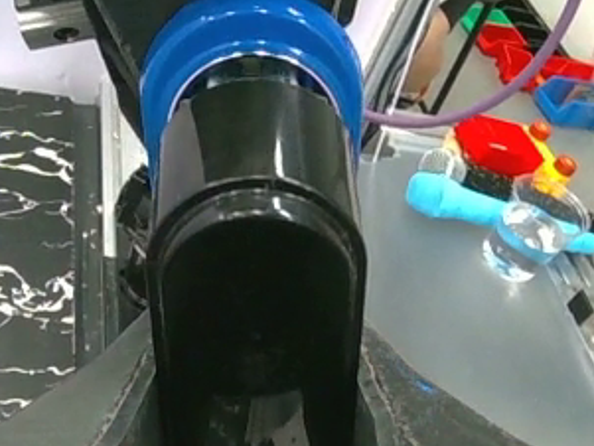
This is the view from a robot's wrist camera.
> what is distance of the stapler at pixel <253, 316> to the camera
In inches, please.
I'd say 4.1 inches.
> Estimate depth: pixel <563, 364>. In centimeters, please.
Close to 80.0 centimeters.
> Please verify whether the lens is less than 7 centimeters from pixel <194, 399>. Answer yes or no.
No.
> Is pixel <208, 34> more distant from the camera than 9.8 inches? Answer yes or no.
No.
